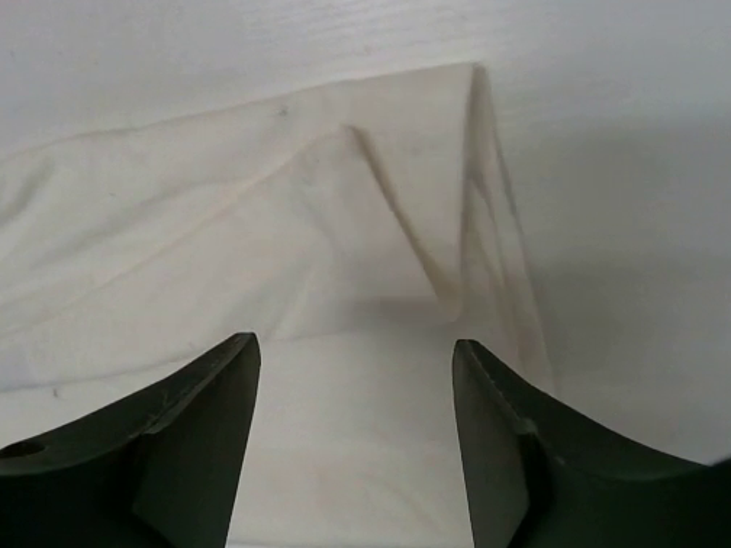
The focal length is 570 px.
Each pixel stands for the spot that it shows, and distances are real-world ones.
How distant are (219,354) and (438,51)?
0.390 ft

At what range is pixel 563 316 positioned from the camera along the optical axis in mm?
203

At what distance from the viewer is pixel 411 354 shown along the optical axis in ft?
0.738

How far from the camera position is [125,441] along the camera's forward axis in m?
0.079

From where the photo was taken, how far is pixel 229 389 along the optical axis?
0.123m

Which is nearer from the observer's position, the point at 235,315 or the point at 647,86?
the point at 647,86

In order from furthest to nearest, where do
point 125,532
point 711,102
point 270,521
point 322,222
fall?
point 270,521 → point 322,222 → point 711,102 → point 125,532

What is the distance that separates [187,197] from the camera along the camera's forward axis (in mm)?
226

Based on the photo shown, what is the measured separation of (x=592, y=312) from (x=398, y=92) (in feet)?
0.335

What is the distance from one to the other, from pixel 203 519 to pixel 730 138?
177 mm

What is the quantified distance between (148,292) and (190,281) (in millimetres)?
23

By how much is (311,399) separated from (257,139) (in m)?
0.111

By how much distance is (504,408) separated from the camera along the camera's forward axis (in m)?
0.094

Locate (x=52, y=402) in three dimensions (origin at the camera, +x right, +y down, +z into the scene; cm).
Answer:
(-16.1, 6.6, 29.2)

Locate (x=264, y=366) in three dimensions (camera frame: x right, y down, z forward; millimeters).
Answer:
(-44, 40, 247)

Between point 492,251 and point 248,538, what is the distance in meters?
0.201

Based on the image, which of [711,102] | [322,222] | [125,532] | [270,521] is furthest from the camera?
[270,521]

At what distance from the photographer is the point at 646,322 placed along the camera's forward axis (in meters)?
0.195

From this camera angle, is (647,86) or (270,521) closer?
(647,86)

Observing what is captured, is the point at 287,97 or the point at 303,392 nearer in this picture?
the point at 287,97

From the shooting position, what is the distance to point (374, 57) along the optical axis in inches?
7.41

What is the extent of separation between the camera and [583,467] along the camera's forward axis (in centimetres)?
6.5

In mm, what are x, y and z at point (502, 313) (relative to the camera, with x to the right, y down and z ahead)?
(51, 15, 208)
